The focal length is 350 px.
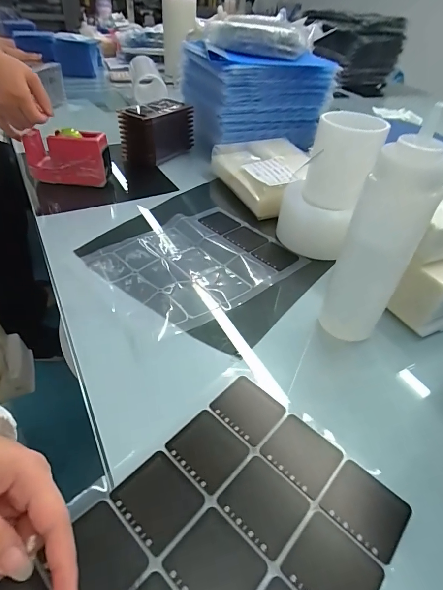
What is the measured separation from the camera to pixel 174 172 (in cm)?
75.5

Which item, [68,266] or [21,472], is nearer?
[21,472]

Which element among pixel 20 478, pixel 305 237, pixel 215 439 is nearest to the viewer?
pixel 20 478

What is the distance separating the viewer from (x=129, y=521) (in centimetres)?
24.8

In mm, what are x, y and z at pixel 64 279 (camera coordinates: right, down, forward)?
(-200, -20, 446)

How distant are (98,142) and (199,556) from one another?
22.71 inches

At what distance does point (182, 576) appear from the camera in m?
0.23

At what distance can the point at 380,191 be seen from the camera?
0.30 metres

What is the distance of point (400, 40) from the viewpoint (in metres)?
1.35

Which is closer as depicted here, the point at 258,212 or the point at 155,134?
the point at 258,212

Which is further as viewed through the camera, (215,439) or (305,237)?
(305,237)

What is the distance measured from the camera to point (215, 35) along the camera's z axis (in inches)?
25.87

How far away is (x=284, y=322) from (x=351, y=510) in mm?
225

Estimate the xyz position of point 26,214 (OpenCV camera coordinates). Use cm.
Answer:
(-64.1, -26.5, 115.3)

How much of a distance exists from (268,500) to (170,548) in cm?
7.8

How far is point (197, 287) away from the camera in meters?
0.44

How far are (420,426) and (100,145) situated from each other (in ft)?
2.05

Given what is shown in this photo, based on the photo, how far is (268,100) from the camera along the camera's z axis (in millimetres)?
688

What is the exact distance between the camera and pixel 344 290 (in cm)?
37.1

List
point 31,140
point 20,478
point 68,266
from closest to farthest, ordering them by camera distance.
point 20,478 < point 68,266 < point 31,140

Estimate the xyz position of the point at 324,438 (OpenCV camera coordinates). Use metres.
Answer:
(0.091, 0.126, 0.308)

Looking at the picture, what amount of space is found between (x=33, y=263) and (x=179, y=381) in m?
1.15

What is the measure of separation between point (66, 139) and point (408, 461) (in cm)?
69.5
